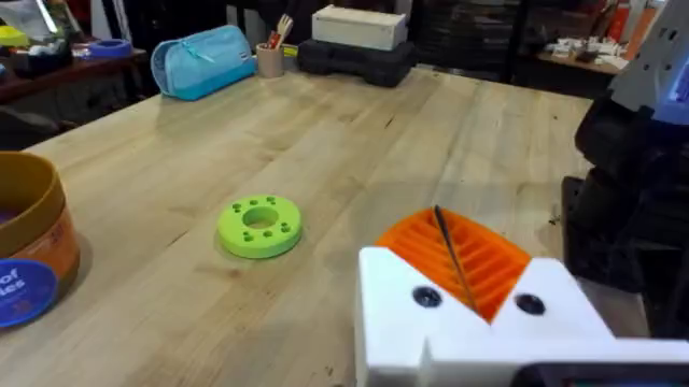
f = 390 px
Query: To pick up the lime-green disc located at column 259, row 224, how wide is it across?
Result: 8.5 cm
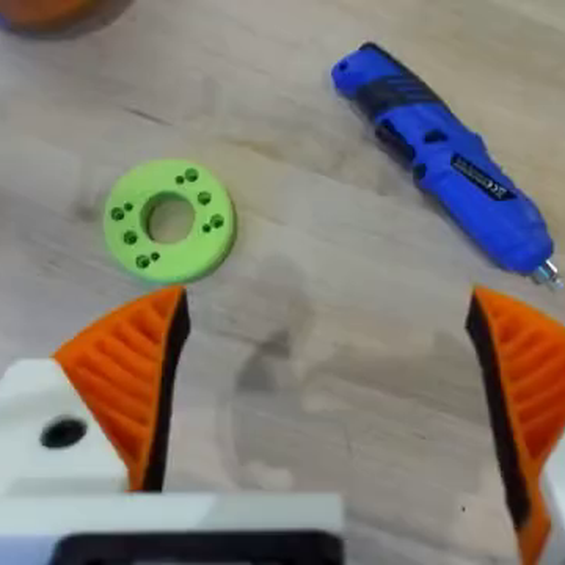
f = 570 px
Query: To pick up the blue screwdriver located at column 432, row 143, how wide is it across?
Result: 5.2 cm
